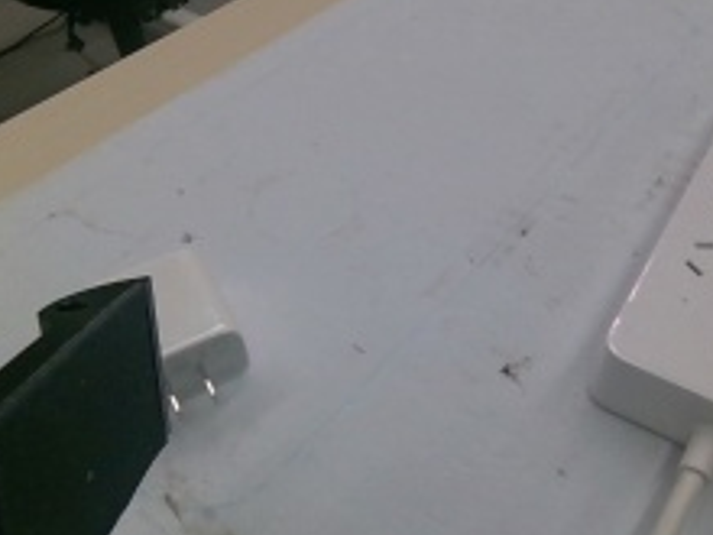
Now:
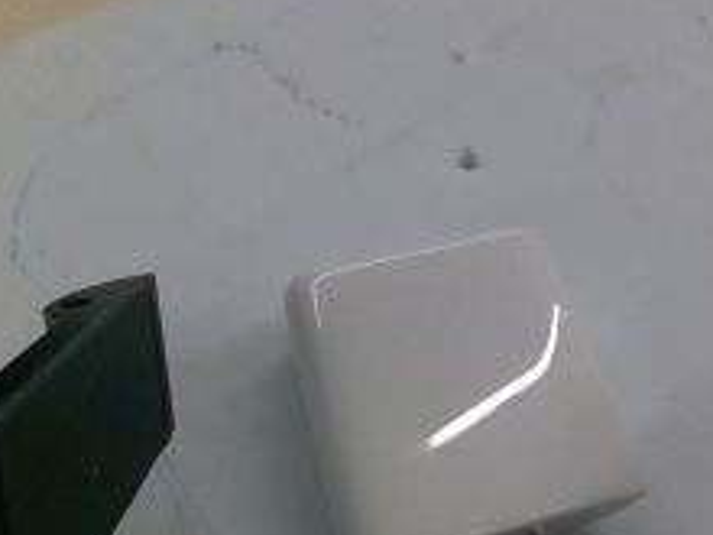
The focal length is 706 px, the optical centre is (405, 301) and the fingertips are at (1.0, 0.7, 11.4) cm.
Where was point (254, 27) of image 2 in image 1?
[70, 202]
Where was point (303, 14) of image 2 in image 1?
[96, 189]
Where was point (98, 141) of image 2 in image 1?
out of view
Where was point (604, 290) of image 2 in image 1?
[255, 276]
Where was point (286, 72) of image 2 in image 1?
[88, 219]
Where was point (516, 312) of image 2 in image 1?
[184, 287]
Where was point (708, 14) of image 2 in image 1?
[318, 140]
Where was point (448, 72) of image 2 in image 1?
[176, 200]
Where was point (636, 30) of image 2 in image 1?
[278, 157]
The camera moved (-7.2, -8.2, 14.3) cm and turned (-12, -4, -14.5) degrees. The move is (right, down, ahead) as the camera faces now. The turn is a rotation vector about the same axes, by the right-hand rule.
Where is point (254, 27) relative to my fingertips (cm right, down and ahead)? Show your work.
Same point in image 1: (70, 202)
Lens distortion: small
Corrected for the turn = (70, 202) rotated by (12, 4, 14.5) degrees = (164, -29)
Parallax in x = 164 - 254 = -90 px
Pixels from centre = 164 - 405 = -241 px
Depth = (focal length * move right - pixels from centre * move ahead) / parallax = (706 * (-7.2) - (-241) * 14.3) / (-90) = (-5083.2 - (-3446.3)) / (-90) = -1636.9 / (-90) = 18.2 cm
Right of the camera = (x - centre x) * depth / focal length = (254 - 405) * 18.2 / 706 = -3.9 cm
Down from the camera = (y - centre y) * depth / focal length = (27 - 301) * 18.2 / 706 = -7.1 cm
From the fingertips = (right, down, depth) - fingertips = (-3.9, -7.1, 18.2) - (1.0, 0.7, 11.4) = (-4.9, -7.8, 6.8) cm
Between the fingers? no
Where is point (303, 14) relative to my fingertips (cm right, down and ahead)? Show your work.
Same point in image 1: (96, 189)
Lens distortion: small
Corrected for the turn = (96, 189) rotated by (12, 4, 14.5) degrees = (192, -36)
Parallax in x = 192 - 303 = -111 px
Pixels from centre = 192 - 405 = -213 px
Depth = (focal length * move right - pixels from centre * move ahead) / parallax = (706 * (-7.2) - (-213) * 14.3) / (-111) = (-5083.2 - (-3045.9)) / (-111) = -2037.3 / (-111) = 18.4 cm
Right of the camera = (x - centre x) * depth / focal length = (303 - 405) * 18.4 / 706 = -2.7 cm
Down from the camera = (y - centre y) * depth / focal length = (14 - 301) * 18.4 / 706 = -7.5 cm
From the fingertips = (right, down, depth) - fingertips = (-2.7, -7.5, 18.4) - (1.0, 0.7, 11.4) = (-3.7, -8.2, 7.0) cm
Between the fingers? no
